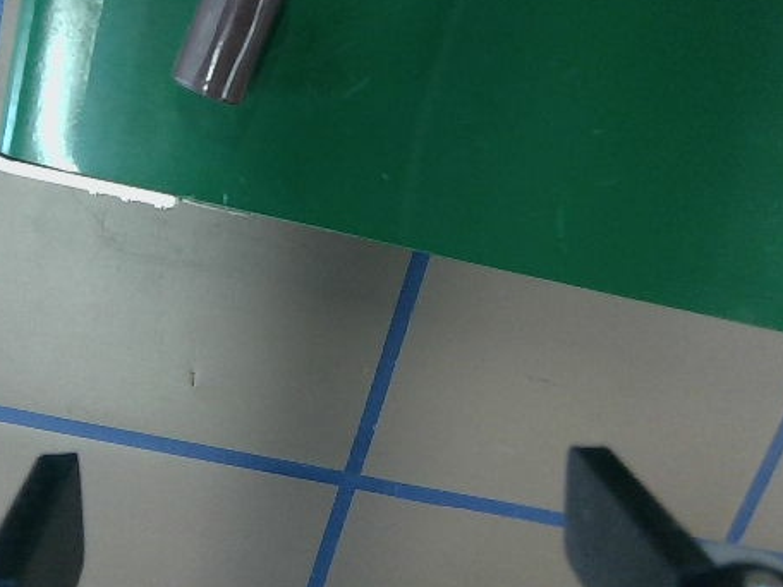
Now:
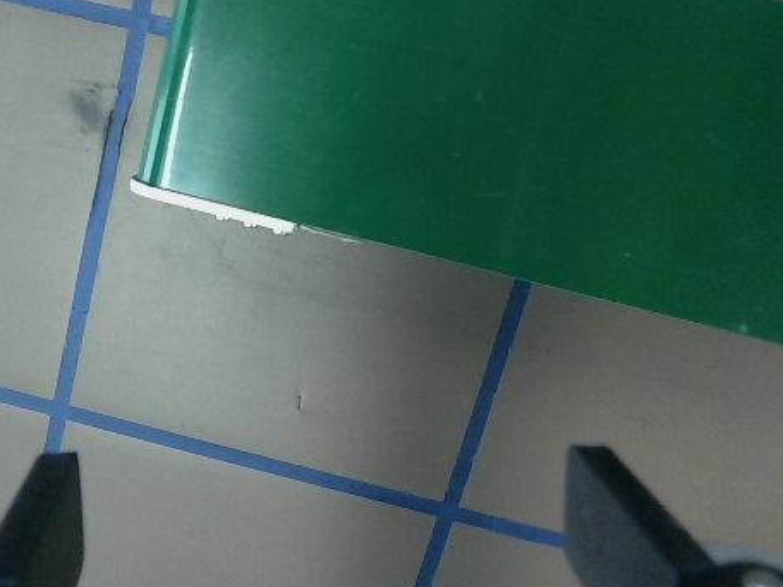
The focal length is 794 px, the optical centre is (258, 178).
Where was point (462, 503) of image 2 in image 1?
[364, 471]
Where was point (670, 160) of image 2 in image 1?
[573, 121]
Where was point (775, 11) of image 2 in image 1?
out of view
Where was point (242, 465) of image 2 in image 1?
[135, 447]
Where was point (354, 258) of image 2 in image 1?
[247, 226]
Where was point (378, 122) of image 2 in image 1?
[264, 84]
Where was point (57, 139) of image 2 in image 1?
out of view
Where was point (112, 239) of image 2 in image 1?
out of view
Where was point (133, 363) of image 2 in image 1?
[10, 346]
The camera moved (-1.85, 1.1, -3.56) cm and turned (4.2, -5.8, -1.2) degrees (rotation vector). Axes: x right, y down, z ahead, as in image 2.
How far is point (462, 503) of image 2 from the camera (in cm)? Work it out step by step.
Same point in image 1: (364, 471)
Lens distortion: small
Corrected for the turn = (364, 471) rotated by (-4.2, 5.8, 1.2) degrees = (445, 549)
Parallax in y = 549 - 503 = 46 px
Pixels from centre = 549 - 178 = 371 px
Depth = (focal length * move down - pixels from centre * move ahead) / parallax = (794 * 1.1 - 371 * (-3.56)) / 46 = (873.4 - (-1320.76)) / 46 = 2194.16 / 46 = 47.7 cm
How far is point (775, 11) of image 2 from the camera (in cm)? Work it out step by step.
Same point in image 1: out of view, so can't triangulate
Depth ~ 34.2 cm
